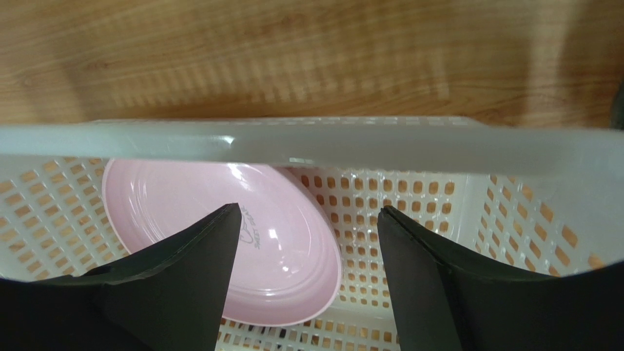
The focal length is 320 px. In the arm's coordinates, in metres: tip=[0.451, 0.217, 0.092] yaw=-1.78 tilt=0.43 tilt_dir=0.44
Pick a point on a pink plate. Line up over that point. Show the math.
Pink plate: at (161, 194)
Where the gripper would land: (335, 149)
Offset right in the picture: about -0.152 m
Offset up in the picture: about -0.062 m
Picture right, in the arm's axes = (cos(yaw), sin(yaw)) = (cos(-1.78), sin(-1.78)) = (-0.208, -0.978)
Picture up, in the arm's axes = (-sin(yaw), cos(yaw)) = (0.978, -0.208)
Move = offset right * picture right + offset up * picture up = -0.152 * (-0.208, -0.978) + (-0.062) * (0.978, -0.208) = (-0.029, 0.162) m
Target = tip + move = (0.451, 0.217) + (-0.029, 0.162) = (0.422, 0.379) m
Distance to move = sqrt((-0.029)^2 + 0.162^2) = 0.165 m
Lined up already (within 0.02 m)? 0.165 >= 0.02, so no
